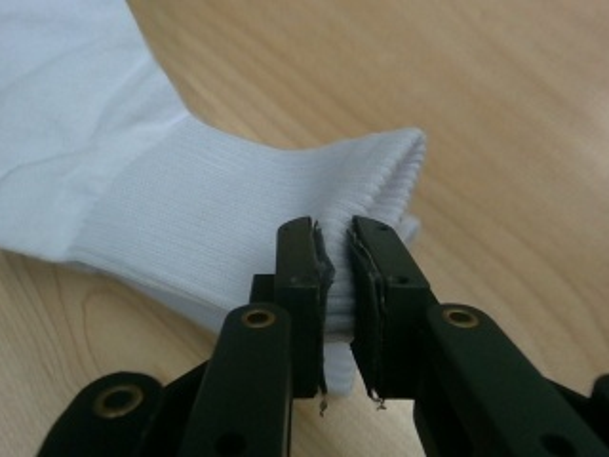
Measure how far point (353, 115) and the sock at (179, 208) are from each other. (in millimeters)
89 millimeters
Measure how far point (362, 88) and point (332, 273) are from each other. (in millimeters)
132 millimeters
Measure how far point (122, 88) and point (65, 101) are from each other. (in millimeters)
24 millimeters
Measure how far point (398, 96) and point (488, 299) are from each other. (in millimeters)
100 millimeters
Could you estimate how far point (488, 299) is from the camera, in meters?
0.154 meters
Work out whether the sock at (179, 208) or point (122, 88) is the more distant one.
point (122, 88)
